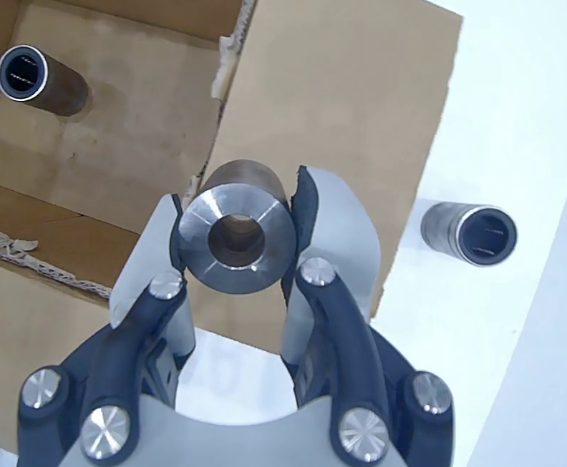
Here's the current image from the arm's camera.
**Question:** Is the spot at [472, 177] nearer the camera than the sleeve seen at [236, 243] is? (yes/no)
**Answer:** No.

**Question:** Is the spot at [37, 460] nearer the camera than the spot at [215, 157] is? (yes/no)
**Answer:** Yes.

**Question:** Is the spot at [451, 71] nearer the camera than the spot at [481, 262] is? (yes/no)
**Answer:** Yes.

**Question:** how far away is the spot at [288, 99] from the camera in this shot
**Answer:** Maybe 19.1 cm.

**Question:** Let me know whether the spot at [447, 74] is farther from the camera than 9 cm. (yes/no)
**Answer:** Yes.

**Question:** I want to know how far the spot at [288, 99] is from the sleeve seen at [236, 243].
**Answer:** That's roughly 11.8 cm.

